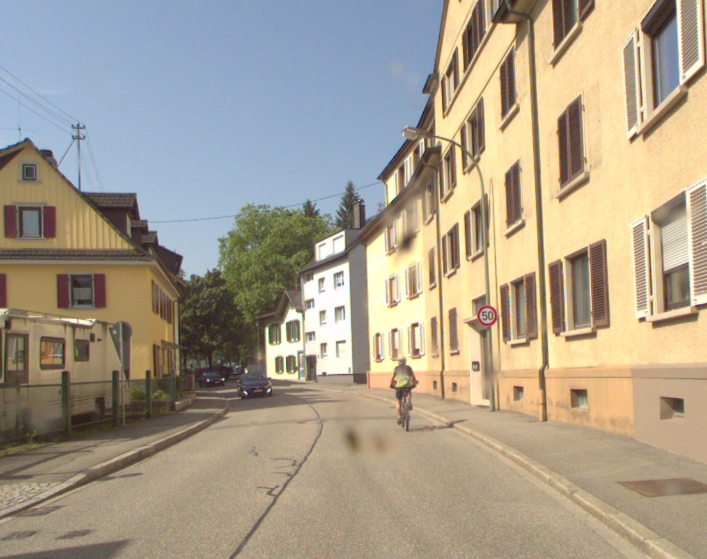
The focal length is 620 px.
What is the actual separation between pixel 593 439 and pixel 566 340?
9.92 ft

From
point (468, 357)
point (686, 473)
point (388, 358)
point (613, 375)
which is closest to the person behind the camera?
point (686, 473)

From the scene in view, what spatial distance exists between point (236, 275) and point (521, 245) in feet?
207

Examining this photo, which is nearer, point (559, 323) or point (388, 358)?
point (559, 323)

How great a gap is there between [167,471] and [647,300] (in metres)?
8.16

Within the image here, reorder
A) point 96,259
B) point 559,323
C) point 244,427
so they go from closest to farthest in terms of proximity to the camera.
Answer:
point 559,323
point 244,427
point 96,259

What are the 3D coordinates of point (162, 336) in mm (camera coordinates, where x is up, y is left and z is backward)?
(-2708, 8882, -29045)

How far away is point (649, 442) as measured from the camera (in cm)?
911

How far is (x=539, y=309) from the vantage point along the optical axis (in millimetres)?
14169

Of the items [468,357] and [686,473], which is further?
[468,357]

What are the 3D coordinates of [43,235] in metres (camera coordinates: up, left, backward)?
(1.55, 11.90, -24.64)

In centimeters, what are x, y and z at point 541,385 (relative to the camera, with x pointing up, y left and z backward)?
(-235, -423, -1355)

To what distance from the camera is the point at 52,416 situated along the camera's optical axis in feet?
53.1

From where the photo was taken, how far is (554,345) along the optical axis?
43.7 feet

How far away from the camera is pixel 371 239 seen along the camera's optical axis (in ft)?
125

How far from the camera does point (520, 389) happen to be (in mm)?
15753

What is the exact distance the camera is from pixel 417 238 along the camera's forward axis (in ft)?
96.7

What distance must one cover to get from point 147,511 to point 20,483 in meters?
3.48

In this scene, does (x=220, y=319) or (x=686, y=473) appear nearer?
(x=686, y=473)

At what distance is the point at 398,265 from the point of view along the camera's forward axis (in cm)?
3240

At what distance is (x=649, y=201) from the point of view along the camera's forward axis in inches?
374

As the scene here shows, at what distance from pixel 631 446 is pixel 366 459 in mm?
4080

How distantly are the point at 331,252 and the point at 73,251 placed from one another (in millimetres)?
30469
